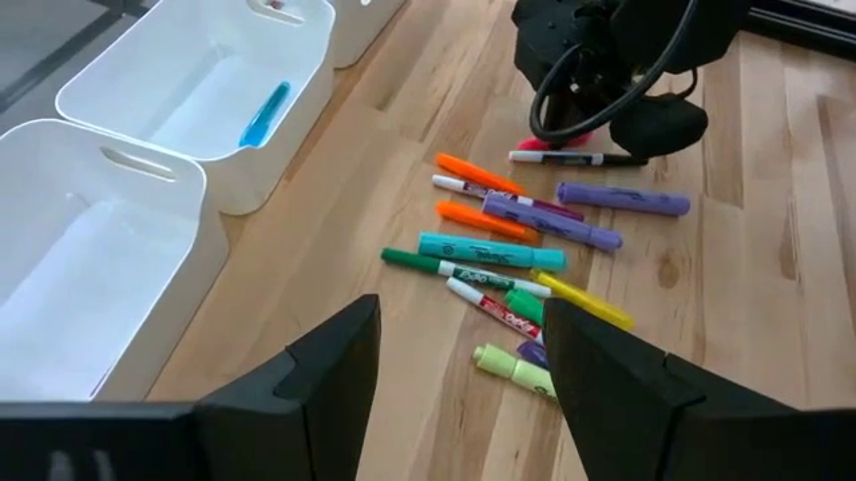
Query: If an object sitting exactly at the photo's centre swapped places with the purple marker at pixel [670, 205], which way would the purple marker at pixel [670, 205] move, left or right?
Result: left
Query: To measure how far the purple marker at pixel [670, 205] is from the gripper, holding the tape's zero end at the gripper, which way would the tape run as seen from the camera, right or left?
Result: right
